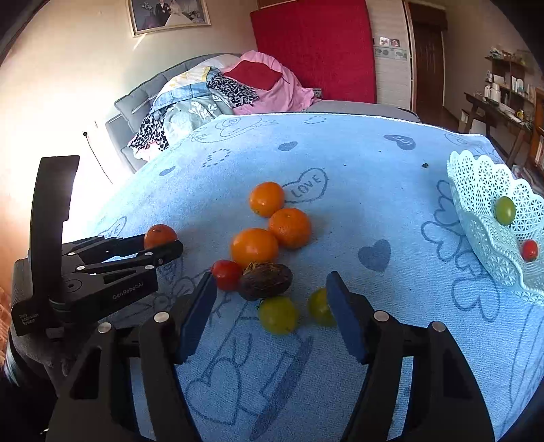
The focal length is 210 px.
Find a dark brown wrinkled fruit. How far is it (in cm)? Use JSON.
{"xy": [263, 279], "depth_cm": 13.8}
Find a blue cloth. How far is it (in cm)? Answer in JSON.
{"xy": [382, 212], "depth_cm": 20.1}
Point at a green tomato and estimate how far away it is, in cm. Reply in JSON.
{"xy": [278, 313], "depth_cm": 12.7}
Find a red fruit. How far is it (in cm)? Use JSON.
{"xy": [227, 272], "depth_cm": 16.0}
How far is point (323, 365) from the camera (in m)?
0.115
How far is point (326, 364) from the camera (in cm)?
11.5
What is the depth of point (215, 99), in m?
1.014
